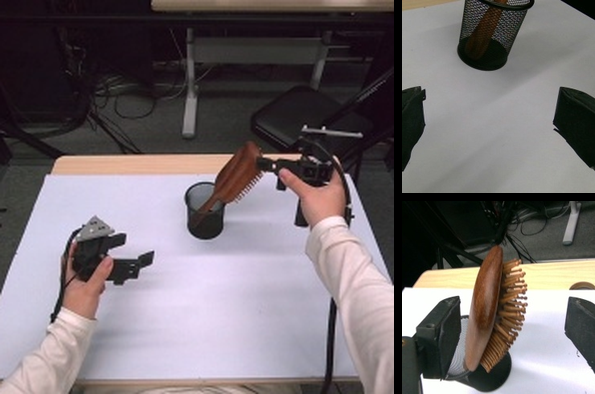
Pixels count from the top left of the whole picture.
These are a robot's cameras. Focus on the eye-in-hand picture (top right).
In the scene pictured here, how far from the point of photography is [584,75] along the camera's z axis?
32.5cm

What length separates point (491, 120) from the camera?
0.214m

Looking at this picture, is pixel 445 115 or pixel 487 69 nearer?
pixel 445 115

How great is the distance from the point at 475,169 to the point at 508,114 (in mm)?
81

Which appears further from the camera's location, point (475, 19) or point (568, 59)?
point (568, 59)

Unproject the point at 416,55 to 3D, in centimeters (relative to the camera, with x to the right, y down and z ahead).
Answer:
(-12.0, -6.1, 24.5)

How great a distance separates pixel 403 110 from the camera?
0.072m

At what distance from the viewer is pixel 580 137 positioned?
0.287ft

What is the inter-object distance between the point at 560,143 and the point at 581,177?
4.0 cm

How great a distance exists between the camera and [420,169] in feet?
0.513

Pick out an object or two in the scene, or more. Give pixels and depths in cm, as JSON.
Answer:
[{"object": "cup", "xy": [490, 36], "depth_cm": 22.1}]

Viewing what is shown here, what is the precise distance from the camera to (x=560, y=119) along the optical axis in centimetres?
10.0

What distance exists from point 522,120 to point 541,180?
7.0 centimetres

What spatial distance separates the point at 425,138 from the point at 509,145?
9.3cm

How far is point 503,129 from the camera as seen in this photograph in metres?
0.211

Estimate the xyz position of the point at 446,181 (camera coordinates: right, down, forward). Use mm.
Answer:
(-49, 79, 158)

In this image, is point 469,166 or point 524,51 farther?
point 524,51

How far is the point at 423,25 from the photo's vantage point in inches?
11.53
